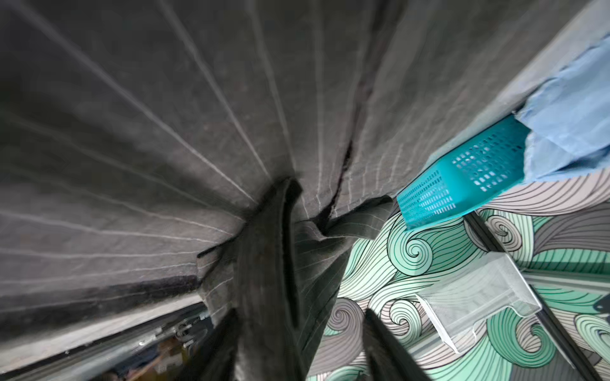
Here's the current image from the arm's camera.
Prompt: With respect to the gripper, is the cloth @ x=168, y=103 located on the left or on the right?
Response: Going by the photo, left.

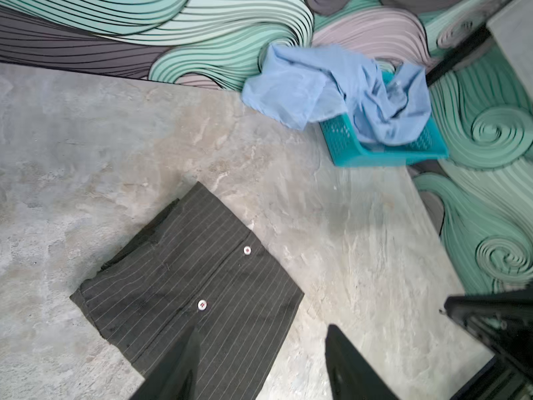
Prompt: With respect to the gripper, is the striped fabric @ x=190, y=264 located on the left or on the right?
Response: Going by the photo, left.

